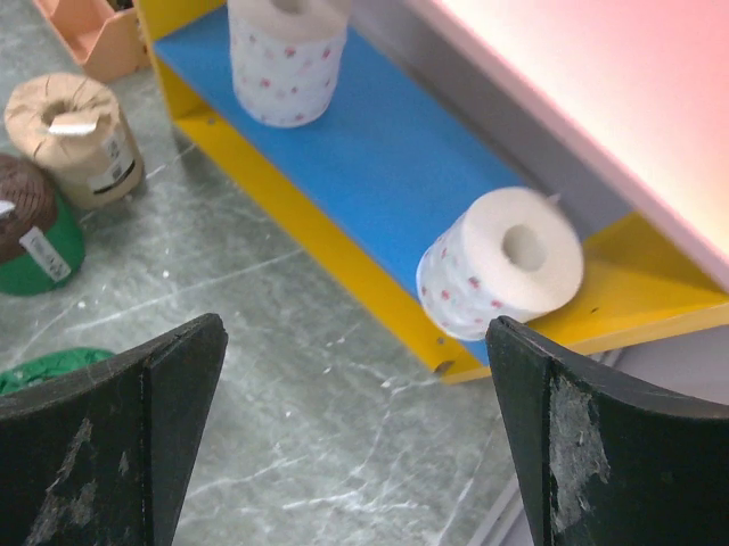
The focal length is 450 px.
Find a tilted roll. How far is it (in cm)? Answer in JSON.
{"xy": [501, 279], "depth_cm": 34.4}
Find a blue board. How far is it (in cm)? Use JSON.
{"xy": [387, 159], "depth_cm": 48.8}
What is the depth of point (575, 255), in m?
0.37
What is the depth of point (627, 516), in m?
0.07
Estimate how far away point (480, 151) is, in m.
0.52
